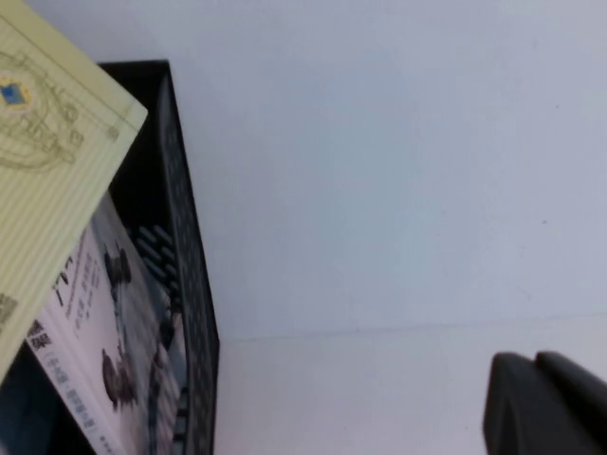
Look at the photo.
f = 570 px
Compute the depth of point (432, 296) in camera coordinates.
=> About 0.543 m.
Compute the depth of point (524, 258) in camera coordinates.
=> About 0.519 m.
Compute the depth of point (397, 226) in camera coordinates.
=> About 0.488 m.
